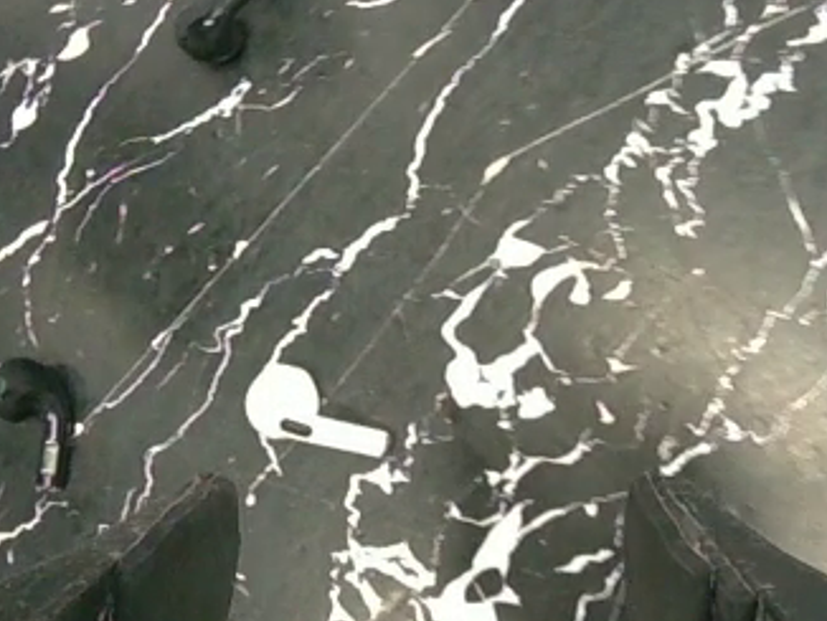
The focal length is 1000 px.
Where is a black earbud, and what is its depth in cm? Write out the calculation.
Position in the image: (29, 389)
Edge pixels: (10, 361), (69, 461)
Span in pixels = √((69 − 10)² + (461 − 361)²) = 116 px
Physical span ≈ 2.7 cm
Distance from the camera = focal length × physical span / span in pixels = 1000 × 2.7 / 116 = 23.3 cm
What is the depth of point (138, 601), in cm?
10.2
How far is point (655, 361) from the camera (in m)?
0.215
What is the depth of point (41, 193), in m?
0.247
